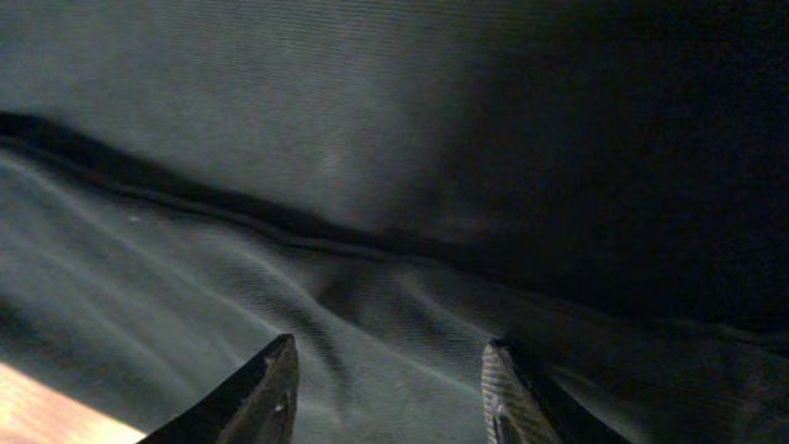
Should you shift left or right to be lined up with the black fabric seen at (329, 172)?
Left, judging by the image.

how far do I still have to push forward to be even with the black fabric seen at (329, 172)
The black fabric seen at (329, 172) is 2.7 centimeters ahead.

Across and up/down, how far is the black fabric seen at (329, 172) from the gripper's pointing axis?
To line the gripper up with the black fabric seen at (329, 172) in its own frame, it should move 1.6 centimeters left and 3.9 centimeters up.

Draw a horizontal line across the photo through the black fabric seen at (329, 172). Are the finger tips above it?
No.

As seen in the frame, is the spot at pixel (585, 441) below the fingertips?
Yes.

